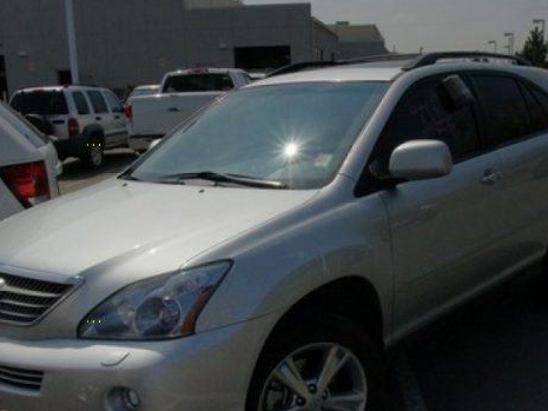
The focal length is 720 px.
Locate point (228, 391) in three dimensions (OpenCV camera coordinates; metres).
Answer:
(-0.18, 0.71, 2.73)

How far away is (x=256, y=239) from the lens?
2.93 meters

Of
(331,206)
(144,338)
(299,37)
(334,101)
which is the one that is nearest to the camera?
(144,338)

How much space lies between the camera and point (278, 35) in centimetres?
3898

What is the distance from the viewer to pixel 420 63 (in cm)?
428

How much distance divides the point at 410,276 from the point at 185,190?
1.22 m

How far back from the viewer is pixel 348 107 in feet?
12.7

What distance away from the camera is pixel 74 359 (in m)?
2.69

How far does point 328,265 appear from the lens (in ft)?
10.2

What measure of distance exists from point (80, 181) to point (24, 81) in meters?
29.3

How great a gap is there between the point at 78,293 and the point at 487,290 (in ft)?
8.52

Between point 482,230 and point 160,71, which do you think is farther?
point 160,71

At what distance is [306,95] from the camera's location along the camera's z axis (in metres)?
4.16

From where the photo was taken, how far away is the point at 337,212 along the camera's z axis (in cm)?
326

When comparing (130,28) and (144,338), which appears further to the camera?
(130,28)

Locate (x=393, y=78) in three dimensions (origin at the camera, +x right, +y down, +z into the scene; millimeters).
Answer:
(656, -697, 3980)

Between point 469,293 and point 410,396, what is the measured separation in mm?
705

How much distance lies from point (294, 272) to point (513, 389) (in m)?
1.84

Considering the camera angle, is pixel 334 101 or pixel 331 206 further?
pixel 334 101

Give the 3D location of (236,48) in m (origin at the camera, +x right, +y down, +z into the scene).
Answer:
(-1.99, -8.39, 39.69)

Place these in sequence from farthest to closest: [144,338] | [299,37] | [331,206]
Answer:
[299,37] > [331,206] > [144,338]

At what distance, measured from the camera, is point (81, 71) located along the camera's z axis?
1589 inches

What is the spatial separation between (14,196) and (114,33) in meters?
36.8
